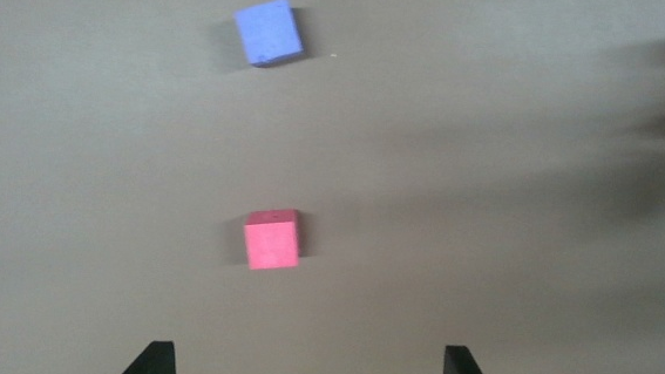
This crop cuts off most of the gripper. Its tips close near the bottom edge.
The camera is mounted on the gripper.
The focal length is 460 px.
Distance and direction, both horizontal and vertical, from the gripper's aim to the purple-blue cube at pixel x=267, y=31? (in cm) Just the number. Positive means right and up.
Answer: (-7.0, 22.1)
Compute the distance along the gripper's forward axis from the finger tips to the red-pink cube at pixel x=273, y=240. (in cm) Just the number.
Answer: 40.2
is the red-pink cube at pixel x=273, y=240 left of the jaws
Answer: Yes
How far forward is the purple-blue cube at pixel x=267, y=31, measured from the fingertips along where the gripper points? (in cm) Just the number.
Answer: 36.6
